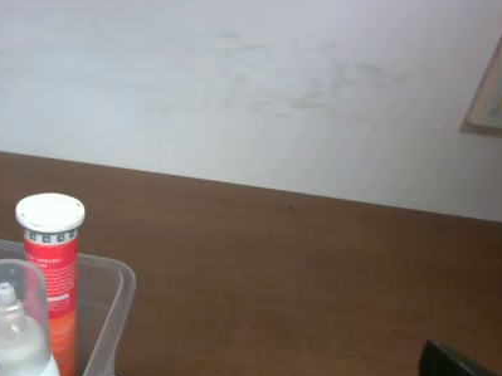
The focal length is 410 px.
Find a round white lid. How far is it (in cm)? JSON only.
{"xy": [50, 211], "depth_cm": 21.3}
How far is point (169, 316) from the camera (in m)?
0.361
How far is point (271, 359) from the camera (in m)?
0.332
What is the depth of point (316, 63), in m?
0.537
